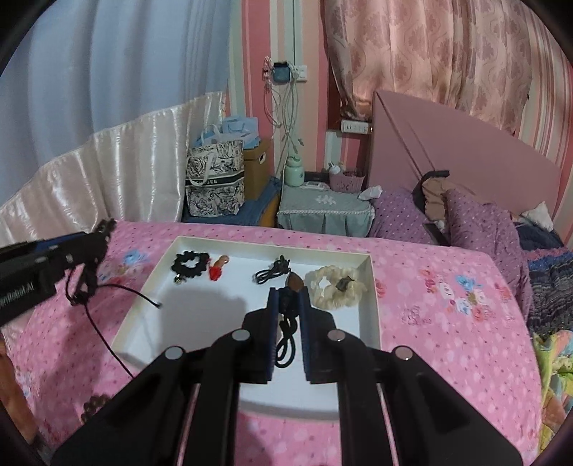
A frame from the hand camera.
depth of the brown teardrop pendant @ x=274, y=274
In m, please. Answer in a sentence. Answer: The camera sees the brown teardrop pendant @ x=274, y=274 at a depth of 0.328 metres.
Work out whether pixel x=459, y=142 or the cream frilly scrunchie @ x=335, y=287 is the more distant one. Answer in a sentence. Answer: Of pixel x=459, y=142 and the cream frilly scrunchie @ x=335, y=287, the one sitting further away is pixel x=459, y=142.
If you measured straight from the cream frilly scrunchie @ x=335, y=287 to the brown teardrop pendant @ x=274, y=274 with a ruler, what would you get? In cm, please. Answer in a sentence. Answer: Taking depth into account, the cream frilly scrunchie @ x=335, y=287 and the brown teardrop pendant @ x=274, y=274 are 9.2 centimetres apart.
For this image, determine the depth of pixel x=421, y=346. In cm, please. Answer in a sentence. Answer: From where the picture was taken, pixel x=421, y=346 is about 22.5 centimetres away.
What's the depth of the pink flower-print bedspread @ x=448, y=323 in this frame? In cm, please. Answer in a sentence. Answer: Looking through the camera, the pink flower-print bedspread @ x=448, y=323 is about 24.0 centimetres away.
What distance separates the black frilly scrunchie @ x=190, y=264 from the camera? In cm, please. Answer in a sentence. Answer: The black frilly scrunchie @ x=190, y=264 has a depth from the camera of 35.1 centimetres.
